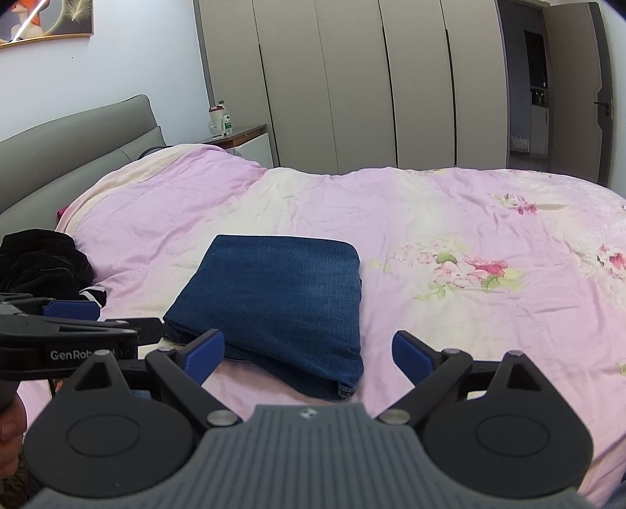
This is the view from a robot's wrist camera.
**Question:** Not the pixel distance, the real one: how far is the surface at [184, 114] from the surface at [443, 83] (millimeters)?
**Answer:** 1660 mm

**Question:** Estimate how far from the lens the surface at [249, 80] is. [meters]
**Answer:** 1.722 m

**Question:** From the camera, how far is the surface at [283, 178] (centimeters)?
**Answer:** 92.2 cm

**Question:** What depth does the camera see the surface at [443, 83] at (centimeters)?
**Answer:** 147.0 cm

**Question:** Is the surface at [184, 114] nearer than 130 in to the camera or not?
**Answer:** yes

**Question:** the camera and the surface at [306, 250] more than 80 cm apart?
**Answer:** no

